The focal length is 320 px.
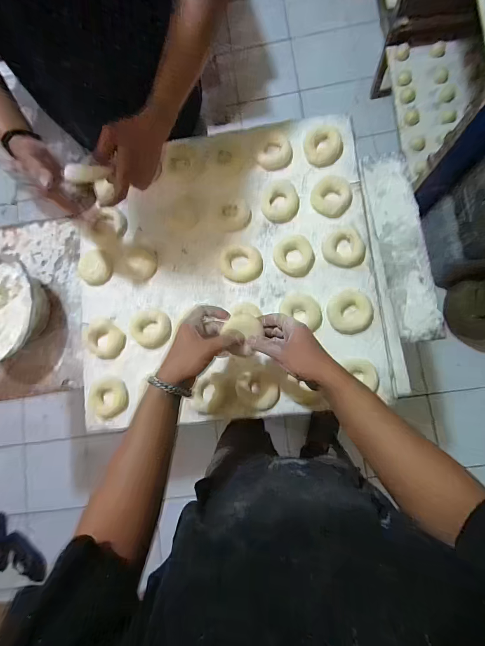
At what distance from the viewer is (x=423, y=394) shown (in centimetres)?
138.7

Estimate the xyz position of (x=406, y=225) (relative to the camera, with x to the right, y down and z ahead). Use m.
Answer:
(0.330, -0.196, 0.650)

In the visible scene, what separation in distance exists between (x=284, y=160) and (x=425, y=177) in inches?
30.92

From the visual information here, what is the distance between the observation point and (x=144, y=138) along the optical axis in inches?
19.71

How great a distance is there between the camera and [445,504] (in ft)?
1.111

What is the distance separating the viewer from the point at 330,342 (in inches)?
23.12

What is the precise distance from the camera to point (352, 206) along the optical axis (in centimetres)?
62.2

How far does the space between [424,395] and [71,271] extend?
4.623 ft

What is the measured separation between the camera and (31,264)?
738 mm

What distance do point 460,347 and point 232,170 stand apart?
130.6 cm

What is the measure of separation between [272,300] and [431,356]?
41.54 inches

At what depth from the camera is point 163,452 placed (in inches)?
16.51

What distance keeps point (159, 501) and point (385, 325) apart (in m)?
0.477

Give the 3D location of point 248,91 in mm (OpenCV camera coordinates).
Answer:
(32, -1160, 1615)

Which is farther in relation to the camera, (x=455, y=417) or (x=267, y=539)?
(x=455, y=417)

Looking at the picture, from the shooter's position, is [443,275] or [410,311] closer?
[410,311]

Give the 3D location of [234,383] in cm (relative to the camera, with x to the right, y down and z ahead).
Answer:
(-1.6, 11.2, 59.6)

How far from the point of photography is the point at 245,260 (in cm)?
62.8

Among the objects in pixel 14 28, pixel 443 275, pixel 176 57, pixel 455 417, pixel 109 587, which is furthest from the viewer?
pixel 455 417

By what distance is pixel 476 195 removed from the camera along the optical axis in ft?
3.363

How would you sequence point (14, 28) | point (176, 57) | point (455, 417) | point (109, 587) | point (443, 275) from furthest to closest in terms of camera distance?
point (455, 417) > point (443, 275) > point (14, 28) > point (176, 57) > point (109, 587)

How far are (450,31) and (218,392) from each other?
1589mm

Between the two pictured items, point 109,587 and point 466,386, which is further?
point 466,386
